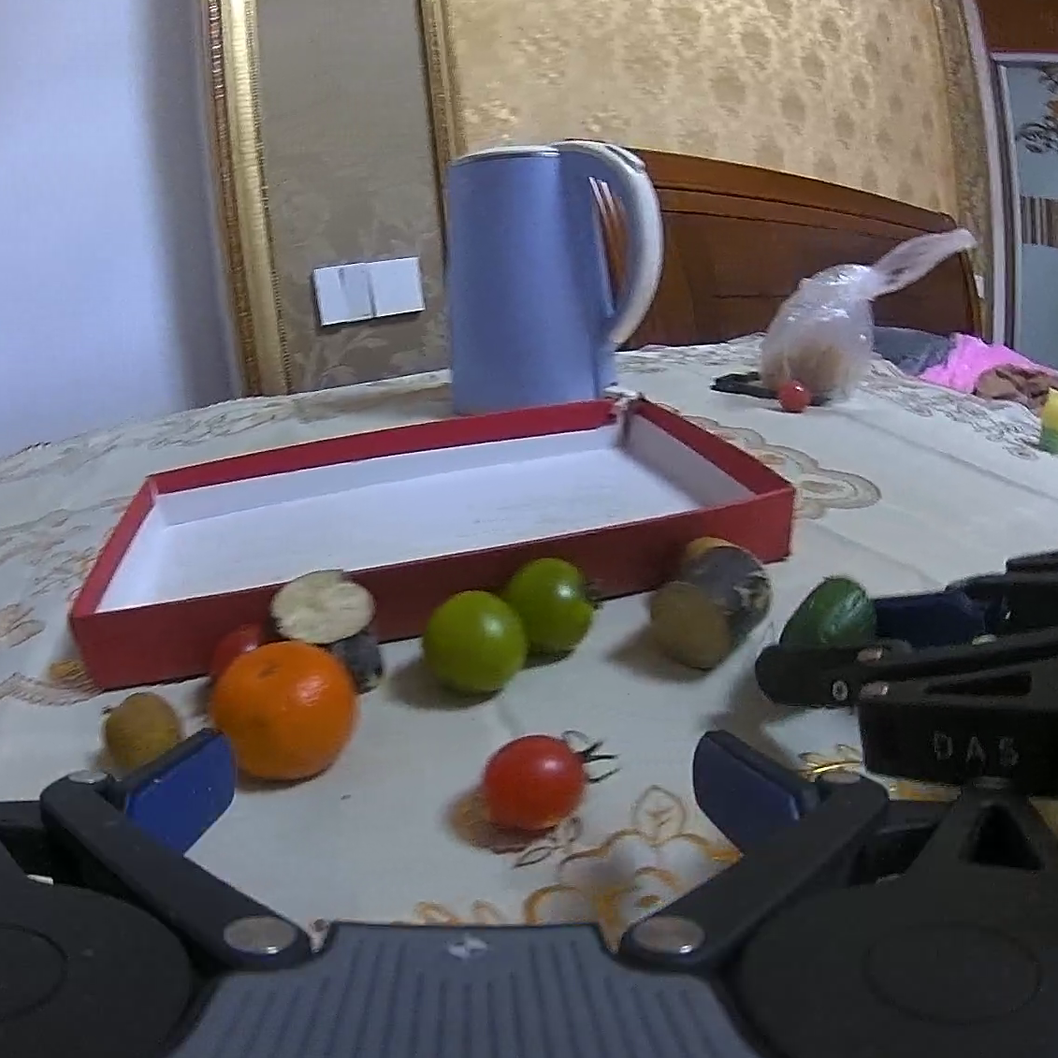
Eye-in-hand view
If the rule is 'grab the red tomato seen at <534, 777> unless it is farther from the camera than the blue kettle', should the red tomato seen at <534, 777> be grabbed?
yes
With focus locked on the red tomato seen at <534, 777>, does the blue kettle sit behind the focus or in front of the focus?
behind the focus
